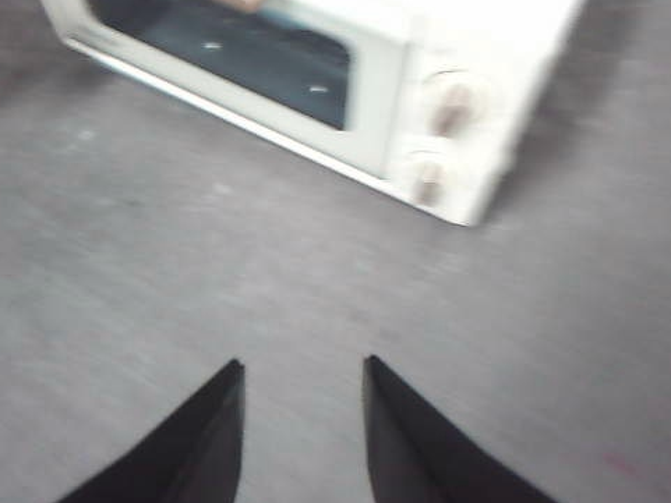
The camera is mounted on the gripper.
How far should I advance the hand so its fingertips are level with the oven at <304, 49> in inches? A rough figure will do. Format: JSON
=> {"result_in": 12}
